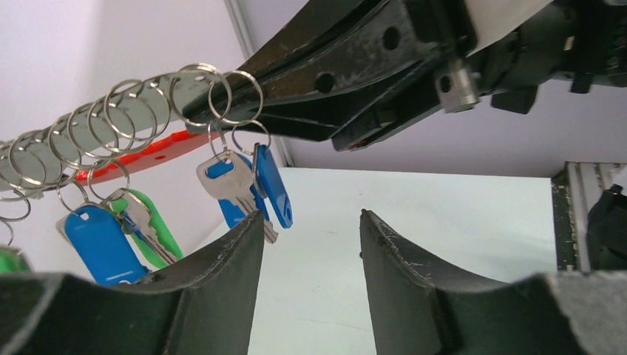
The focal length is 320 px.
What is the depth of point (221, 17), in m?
0.798
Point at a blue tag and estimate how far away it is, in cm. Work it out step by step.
Position in the image: (97, 237)
Endpoints: (82, 260), (123, 233)
Size in pixels = √((123 - 82)² + (260 - 233)²) = 49 px
True size ≈ 2.3 cm
Distance = focal length × true size / size in pixels = 320 × 2.3 / 49 = 15.0 cm
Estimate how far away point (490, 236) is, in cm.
55.3
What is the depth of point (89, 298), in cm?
3.9
